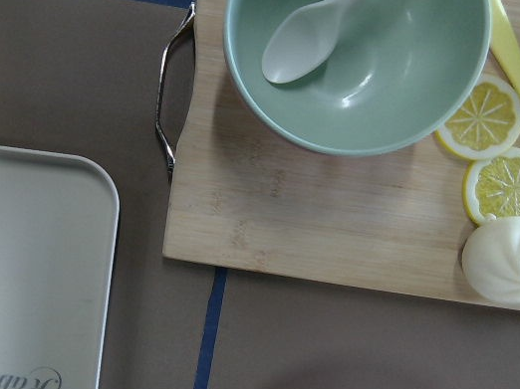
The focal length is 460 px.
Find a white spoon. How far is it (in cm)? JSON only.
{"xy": [302, 43], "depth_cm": 27.6}
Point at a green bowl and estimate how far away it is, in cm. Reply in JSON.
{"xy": [406, 63], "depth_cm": 27.6}
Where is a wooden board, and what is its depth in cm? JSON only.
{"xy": [260, 203], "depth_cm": 31.8}
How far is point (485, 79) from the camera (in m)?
0.31
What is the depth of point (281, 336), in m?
0.34
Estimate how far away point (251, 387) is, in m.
0.34
